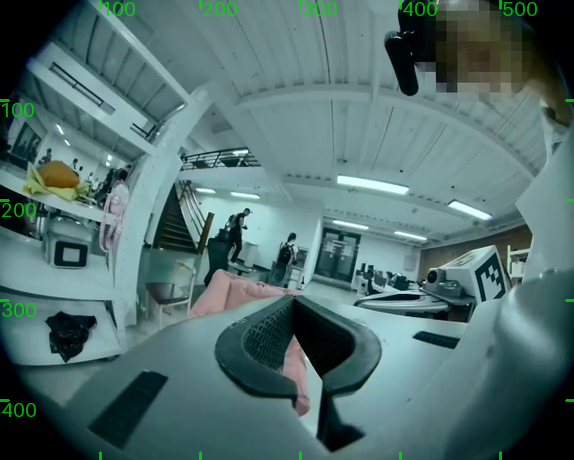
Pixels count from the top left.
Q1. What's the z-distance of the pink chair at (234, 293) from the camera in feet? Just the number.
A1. 2.6

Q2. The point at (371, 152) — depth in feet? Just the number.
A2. 5.9

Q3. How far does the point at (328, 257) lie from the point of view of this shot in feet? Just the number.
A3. 16.4

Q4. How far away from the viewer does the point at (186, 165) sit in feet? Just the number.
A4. 14.3

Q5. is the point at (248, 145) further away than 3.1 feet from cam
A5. yep

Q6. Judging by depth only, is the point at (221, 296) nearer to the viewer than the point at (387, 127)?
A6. yep

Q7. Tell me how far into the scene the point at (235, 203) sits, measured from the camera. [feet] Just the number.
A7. 15.6

